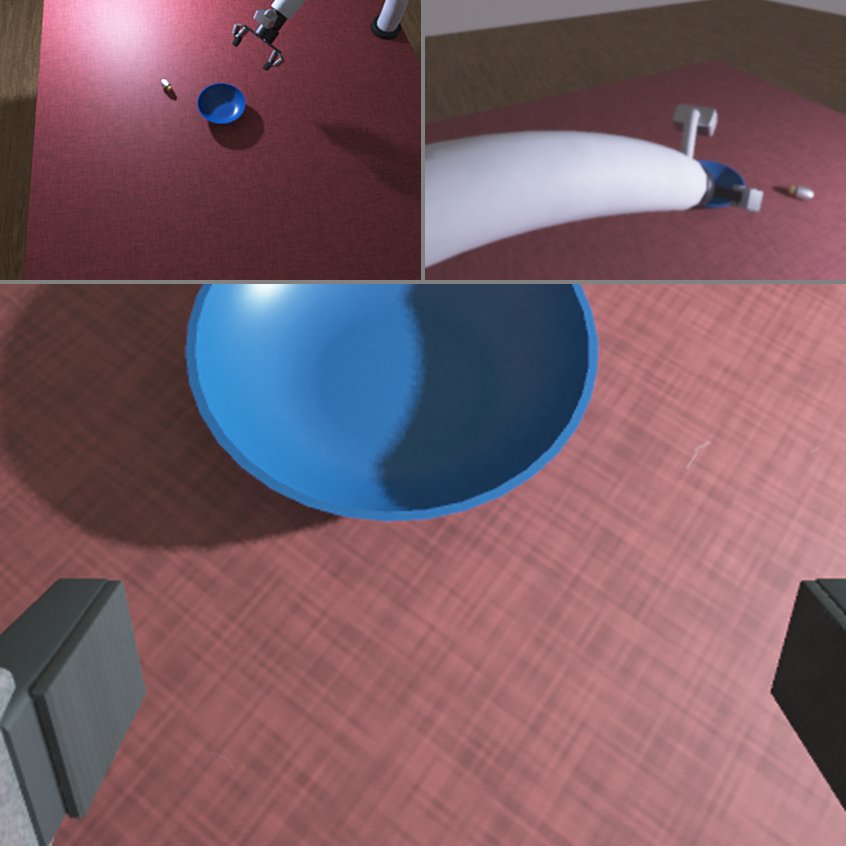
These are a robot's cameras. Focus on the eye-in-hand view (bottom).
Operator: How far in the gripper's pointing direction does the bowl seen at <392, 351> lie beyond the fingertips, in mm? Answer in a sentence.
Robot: The approach depth from the fingertips to the bowl seen at <392, 351> is about 168 millimeters.
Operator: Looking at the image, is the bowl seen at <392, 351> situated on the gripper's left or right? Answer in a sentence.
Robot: For alignment with the bowl seen at <392, 351>, the direction of travel is left.
